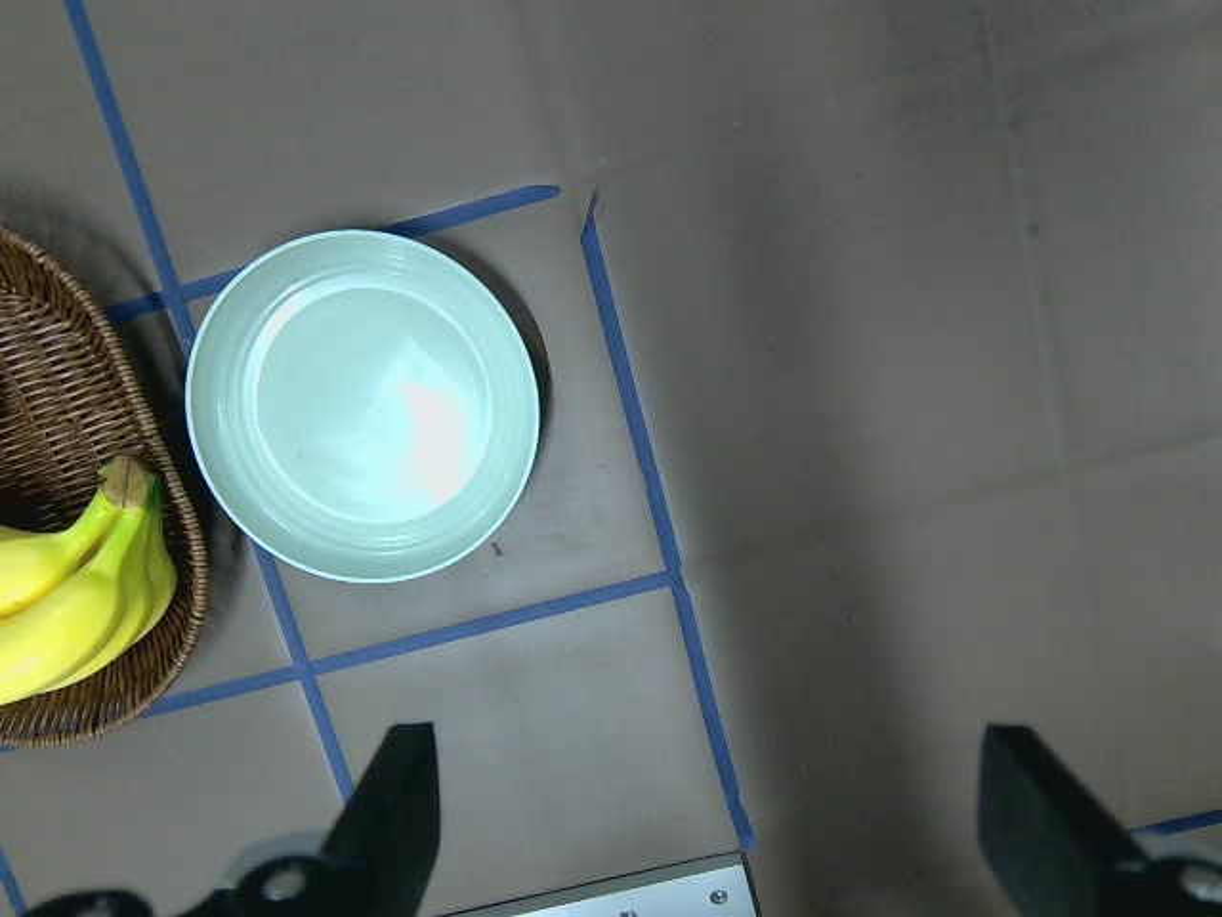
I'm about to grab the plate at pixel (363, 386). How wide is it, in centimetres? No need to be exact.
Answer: Approximately 19 cm
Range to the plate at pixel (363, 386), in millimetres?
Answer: Approximately 510 mm
